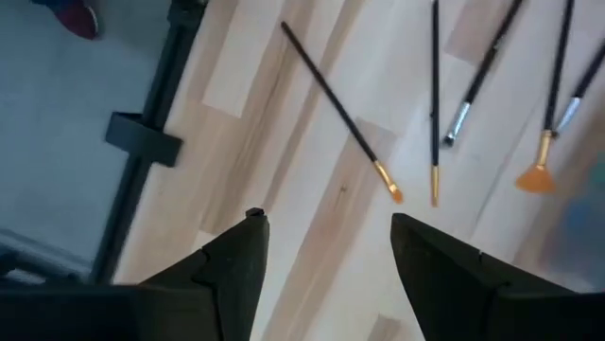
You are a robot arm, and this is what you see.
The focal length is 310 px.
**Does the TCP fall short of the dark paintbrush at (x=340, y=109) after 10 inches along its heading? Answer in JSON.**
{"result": false}

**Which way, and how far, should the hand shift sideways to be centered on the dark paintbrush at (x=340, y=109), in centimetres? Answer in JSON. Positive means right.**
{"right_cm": 2.0}

